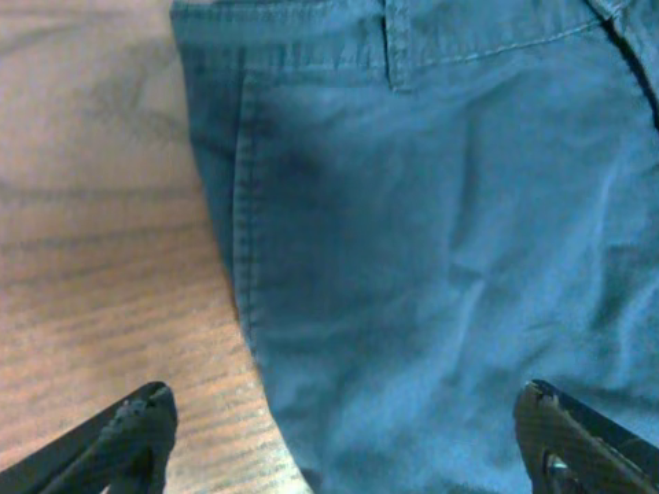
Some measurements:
Q: lateral offset of the shorts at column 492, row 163 from the end effector's fingertips.
A) right 6.6 centimetres B) left 6.6 centimetres
A)
How much reach is still needed along the approach axis to get level with the shorts?
A) 12.8 centimetres B) 6.1 centimetres
A)
up or down, gripper frame, gripper line to the shorts, how far
Up 1.7 centimetres
